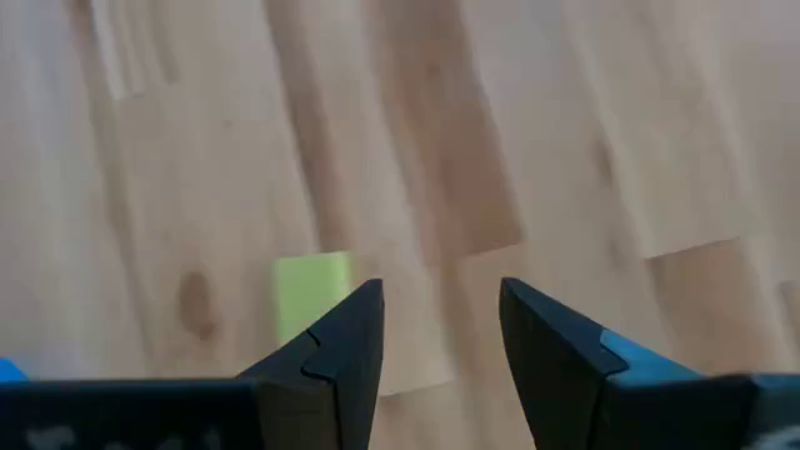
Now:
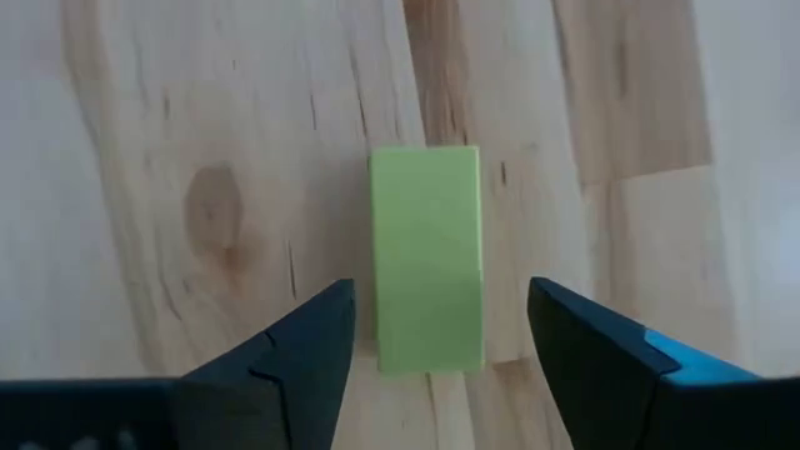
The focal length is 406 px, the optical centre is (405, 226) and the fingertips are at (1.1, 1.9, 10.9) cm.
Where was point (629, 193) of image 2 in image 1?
[462, 270]
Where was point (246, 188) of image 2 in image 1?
[213, 287]
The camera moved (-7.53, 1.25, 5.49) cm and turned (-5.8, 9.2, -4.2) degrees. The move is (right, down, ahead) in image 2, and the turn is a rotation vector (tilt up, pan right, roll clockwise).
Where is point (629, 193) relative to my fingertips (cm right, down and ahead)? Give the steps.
In image 1: (462, 270)
Lens distortion: small
Corrected for the turn = (462, 270) rotated by (5.8, -9.2, 4.2) degrees = (394, 230)
Shift in x = 394 − 629 = -235 px
Pixels from centre = 394 − 405 = -11 px
Depth = (focal length × move right − pixels from centre × move ahead) / shift = (406 × (-7.53) − (-11) × 5.49) / (-235) = (-3057.18 − (-60.39)) / (-235) = -2996.79 / (-235) = 12.8 cm
Right of the camera = (x − centre x) × depth / focal length = (629 − 405) × 12.8 / 406 = 7.1 cm
Down from the camera = (y − centre y) × depth / focal length = (193 − 226) × 12.8 / 406 = -1.0 cm
Offset = (right, down, depth) − fingertips = (7.1, -1.0, 12.8) − (1.1, 1.9, 10.9) = (6.0, -2.9, 1.9) cm
If I closed now, would that point be between the fingertips? no
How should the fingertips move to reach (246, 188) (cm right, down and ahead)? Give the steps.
In image 1: (213, 287)
Lens distortion: small
Corrected for the turn = (213, 287) rotated by (5.8, -9.2, 4.2) degrees = (125, 231)
Shift in x = 125 − 246 = -121 px
Pixels from centre = 125 − 405 = -280 px
Depth = (focal length × move right − pixels from centre × move ahead) / shift = (406 × (-7.53) − (-280) × 5.49) / (-121) = (-3057.18 − (-1537.2)) / (-121) = -1519.98 / (-121) = 12.6 cm
Right of the camera = (x − centre x) × depth / focal length = (246 − 405) × 12.6 / 406 = -4.9 cm
Down from the camera = (y − centre y) × depth / focal length = (188 − 226) × 12.6 / 406 = -1.2 cm
Offset = (right, down, depth) − fingertips = (-4.9, -1.2, 12.6) − (1.1, 1.9, 10.9) = (-6.0, -3.1, 1.7) cm
If I closed now, would that point be between the fingertips? no
